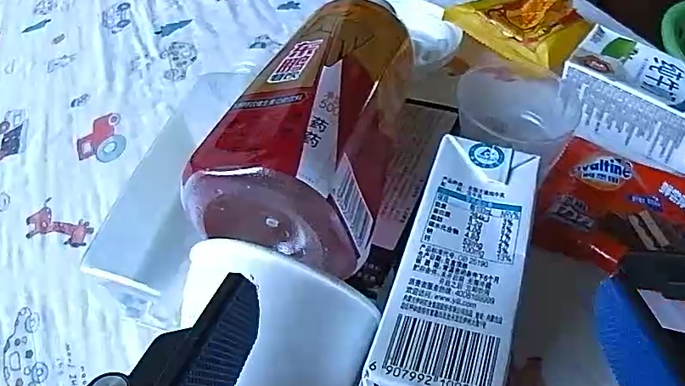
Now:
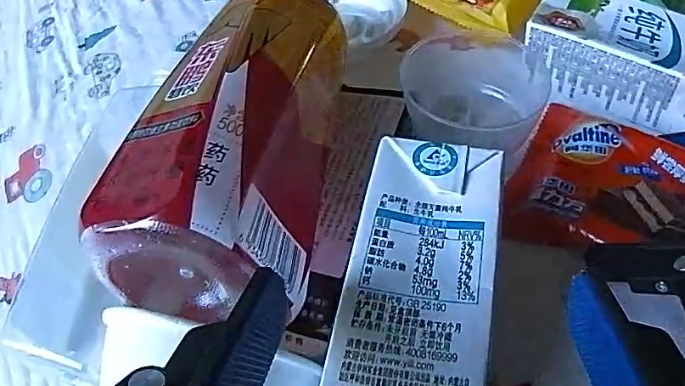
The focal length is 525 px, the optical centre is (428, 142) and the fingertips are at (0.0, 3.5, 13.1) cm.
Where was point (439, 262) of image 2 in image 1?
[484, 231]
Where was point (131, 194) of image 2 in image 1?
[242, 147]
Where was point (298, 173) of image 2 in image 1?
[374, 157]
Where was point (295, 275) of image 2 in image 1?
[363, 235]
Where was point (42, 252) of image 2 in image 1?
[126, 200]
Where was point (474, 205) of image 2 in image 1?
[515, 193]
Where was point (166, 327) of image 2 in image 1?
[260, 257]
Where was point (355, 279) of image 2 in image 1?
[417, 236]
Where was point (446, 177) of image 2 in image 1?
[494, 170]
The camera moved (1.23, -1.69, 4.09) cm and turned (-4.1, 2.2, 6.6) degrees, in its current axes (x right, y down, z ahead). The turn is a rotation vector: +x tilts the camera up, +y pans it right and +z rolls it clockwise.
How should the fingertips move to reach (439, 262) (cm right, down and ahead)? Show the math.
Same point in image 1: (484, 231)
Lens distortion: small
With the camera's turn undone = (484, 231) rotated by (4.1, -2.2, -6.6) degrees = (471, 187)
Disparity in y = 187 - 262 = -75 px
Pixels from centre = 187 - 142 = 45 px
Depth = (focal length × move down - pixels from centre × move ahead) / disparity = (525 × (-1.69) - 45 × 4.09) / (-75) = (-887.25 - 184.05) / (-75) = -1071.3 / (-75) = 14.3 cm
Right of the camera = (x - centre x) × depth / focal length = (439 - 428) × 14.3 / 525 = 0.3 cm
Down from the camera = (y - centre y) × depth / focal length = (262 - 142) × 14.3 / 525 = 3.3 cm
From the fingertips = (right, down, depth) - fingertips = (0.3, 3.3, 14.3) - (0.0, 3.5, 13.1) = (0.3, -0.2, 1.2) cm
Would the fingertips close on that exact spot? maybe
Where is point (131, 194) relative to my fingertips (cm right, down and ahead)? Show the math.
Same point in image 1: (242, 147)
Lens distortion: too large to triangulate
Depth ≈ 12.8 cm
Right of the camera ≈ -8.2 cm
Down from the camera ≈ 1.4 cm
From the fingertips = (right, down, depth) - fingertips = (-8.2, 1.4, 12.8) - (0.0, 3.5, 13.1) = (-8.2, -2.1, -0.3) cm
Would the fingertips close on that exact spot? no
